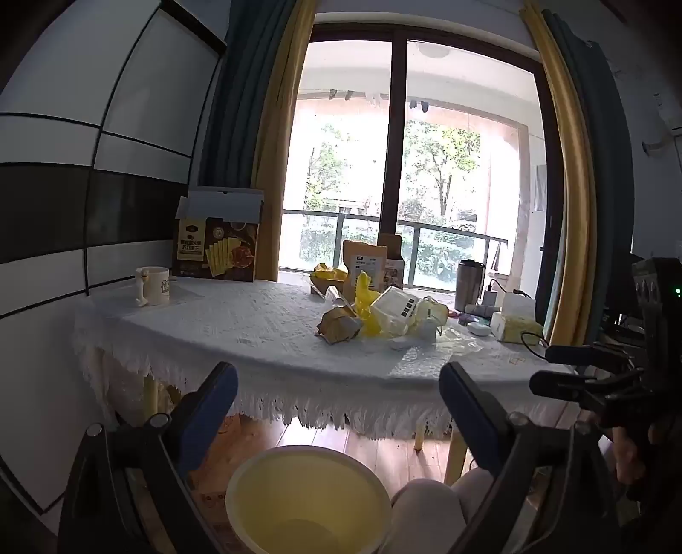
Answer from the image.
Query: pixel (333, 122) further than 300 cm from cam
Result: No
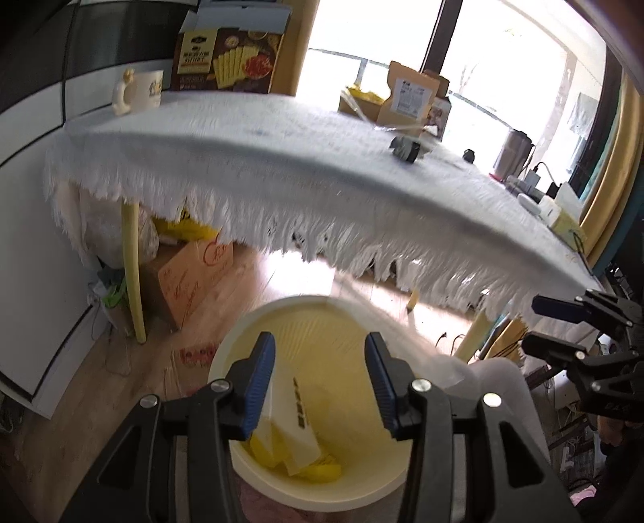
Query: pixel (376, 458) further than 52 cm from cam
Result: No
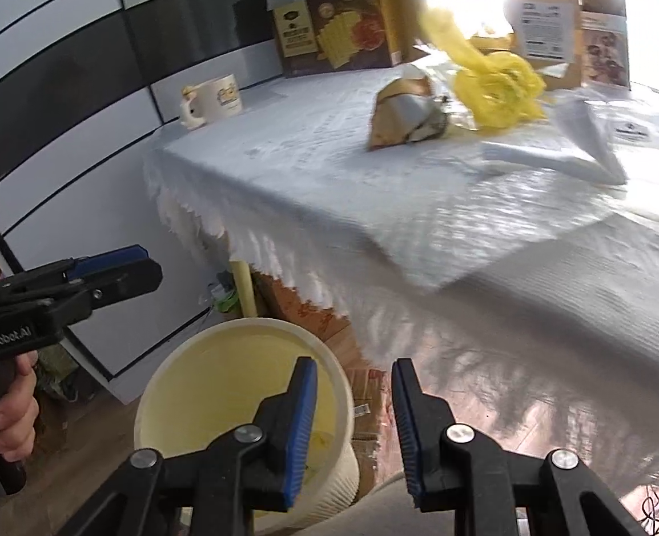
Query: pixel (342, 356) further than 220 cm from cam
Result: No
